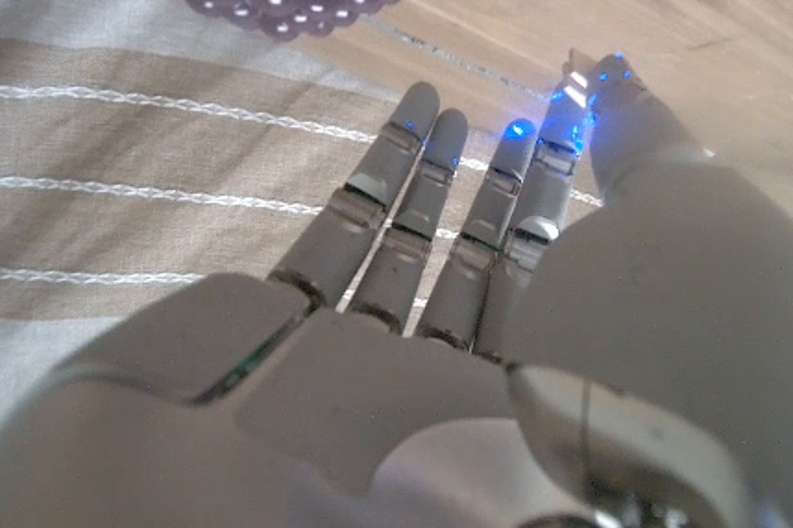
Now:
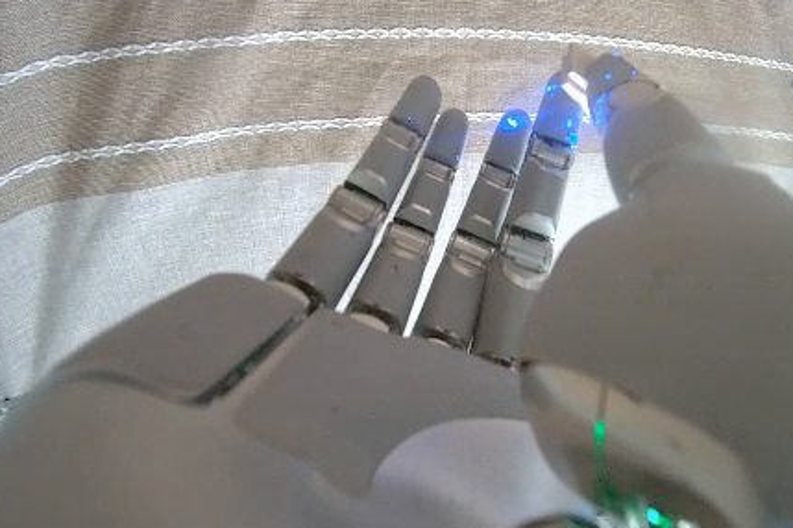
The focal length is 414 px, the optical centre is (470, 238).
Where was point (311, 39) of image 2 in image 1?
[279, 209]
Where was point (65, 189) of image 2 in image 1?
out of view
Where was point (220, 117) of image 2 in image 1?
[163, 261]
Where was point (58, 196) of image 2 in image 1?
out of view
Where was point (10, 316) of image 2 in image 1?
out of view
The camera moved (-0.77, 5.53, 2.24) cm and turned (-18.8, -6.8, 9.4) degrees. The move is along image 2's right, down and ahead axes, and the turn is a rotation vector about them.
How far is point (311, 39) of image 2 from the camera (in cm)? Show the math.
Match in image 1: (279, 209)
Lens distortion: small, but non-square pixels can throw off triangulation
Estimated depth: about 54.2 cm
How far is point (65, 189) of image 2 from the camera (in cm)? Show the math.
Match in image 1: out of view, so can't triangulate
Estimated depth: about 55.9 cm
